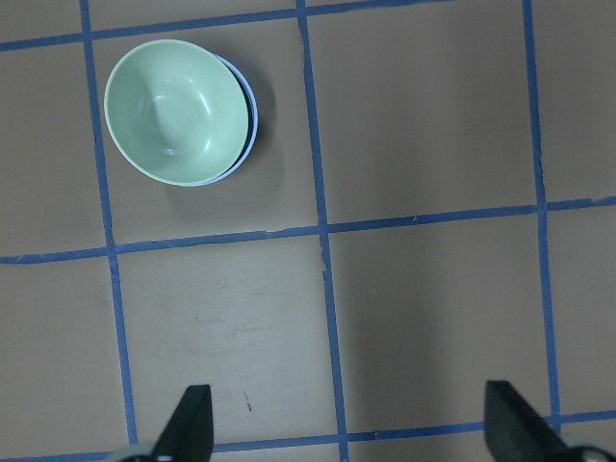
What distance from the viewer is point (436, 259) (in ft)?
1.63

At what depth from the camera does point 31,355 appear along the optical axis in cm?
51.4

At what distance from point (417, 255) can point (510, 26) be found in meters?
0.27

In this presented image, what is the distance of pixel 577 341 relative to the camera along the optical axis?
0.50 meters

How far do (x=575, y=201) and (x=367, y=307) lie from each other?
0.26 metres

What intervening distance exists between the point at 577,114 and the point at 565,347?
259 millimetres

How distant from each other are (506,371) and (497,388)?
412 mm

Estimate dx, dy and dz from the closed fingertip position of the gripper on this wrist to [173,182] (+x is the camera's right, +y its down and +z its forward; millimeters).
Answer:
(-144, -106, 267)

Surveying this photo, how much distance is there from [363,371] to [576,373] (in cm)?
23.8

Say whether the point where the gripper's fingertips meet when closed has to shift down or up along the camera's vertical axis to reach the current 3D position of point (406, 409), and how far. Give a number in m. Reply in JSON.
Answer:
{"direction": "down", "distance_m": 0.143}

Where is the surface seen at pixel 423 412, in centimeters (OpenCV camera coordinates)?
(12.7, 20.3, 50.4)

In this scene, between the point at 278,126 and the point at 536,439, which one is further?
the point at 278,126

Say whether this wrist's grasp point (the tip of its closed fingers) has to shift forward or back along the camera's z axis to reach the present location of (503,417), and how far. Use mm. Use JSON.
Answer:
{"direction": "back", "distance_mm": 31}

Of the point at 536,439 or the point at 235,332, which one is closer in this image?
the point at 536,439

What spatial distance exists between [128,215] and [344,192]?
0.804ft

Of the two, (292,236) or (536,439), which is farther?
(292,236)

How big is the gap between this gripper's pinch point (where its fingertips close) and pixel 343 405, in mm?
374

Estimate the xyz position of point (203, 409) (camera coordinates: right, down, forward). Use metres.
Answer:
(-0.032, 0.054, 0.135)

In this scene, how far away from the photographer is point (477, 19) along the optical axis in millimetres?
485

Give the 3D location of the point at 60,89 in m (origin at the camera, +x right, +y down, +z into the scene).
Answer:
(-0.282, -0.162, 0.502)

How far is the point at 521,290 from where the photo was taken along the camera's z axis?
496mm

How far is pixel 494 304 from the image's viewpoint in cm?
49.7

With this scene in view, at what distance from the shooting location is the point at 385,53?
1.606 feet

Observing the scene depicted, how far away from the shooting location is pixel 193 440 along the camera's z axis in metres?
0.12

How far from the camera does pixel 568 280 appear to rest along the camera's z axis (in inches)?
19.47
